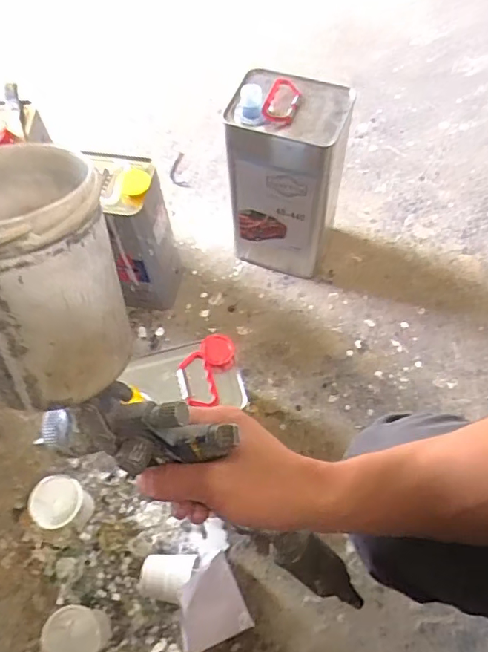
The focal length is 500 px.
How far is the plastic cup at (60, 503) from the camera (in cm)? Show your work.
Edge pixels: (27, 503), (94, 503)
Actual span ~ 9.5 cm
Apparent span = 94 - 27 = 67 px
Depth = focal length * actual span / apparent span = 500 * 9.5 / 67 = 70.9 cm
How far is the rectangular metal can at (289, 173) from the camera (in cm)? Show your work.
Edge pixels: (295, 75), (262, 267)
Actual span ~ 31.7 cm
Apparent span = sqrt((295 - 262)**2 + (267 - 75)**2) = 195 px
Depth = focal length * actual span / apparent span = 500 * 31.7 / 195 = 81.3 cm
